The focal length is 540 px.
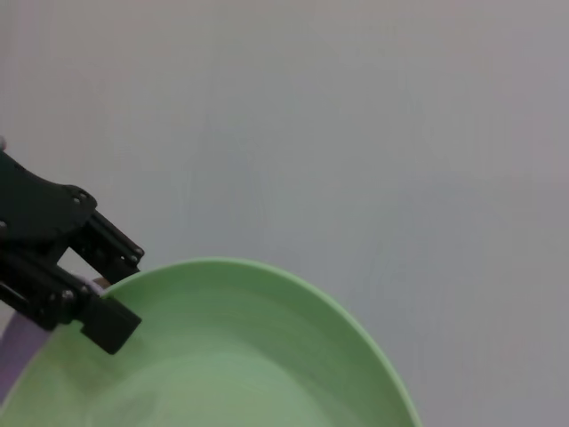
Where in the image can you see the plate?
(239,356)

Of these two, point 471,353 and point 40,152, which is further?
point 40,152

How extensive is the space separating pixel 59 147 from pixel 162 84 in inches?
6.65

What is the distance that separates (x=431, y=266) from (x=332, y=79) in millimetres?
205

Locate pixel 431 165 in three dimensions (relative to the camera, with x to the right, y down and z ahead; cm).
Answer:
(12.6, -4.4, 48.1)

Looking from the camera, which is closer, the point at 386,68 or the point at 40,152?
the point at 386,68

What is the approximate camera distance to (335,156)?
522 millimetres

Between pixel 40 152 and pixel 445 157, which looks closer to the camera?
pixel 445 157

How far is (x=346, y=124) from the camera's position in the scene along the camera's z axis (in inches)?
20.52

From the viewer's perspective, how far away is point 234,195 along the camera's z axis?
22.34 inches

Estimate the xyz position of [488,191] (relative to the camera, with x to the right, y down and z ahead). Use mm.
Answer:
(167, -20, 458)

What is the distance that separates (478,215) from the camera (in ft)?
1.507

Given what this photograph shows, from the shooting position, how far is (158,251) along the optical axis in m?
0.600

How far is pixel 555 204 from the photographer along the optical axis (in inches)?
17.09

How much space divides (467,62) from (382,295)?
219 mm

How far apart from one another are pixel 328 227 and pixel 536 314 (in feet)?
0.632

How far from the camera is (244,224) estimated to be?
1.830 feet

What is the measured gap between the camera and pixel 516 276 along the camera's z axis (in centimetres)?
44.1
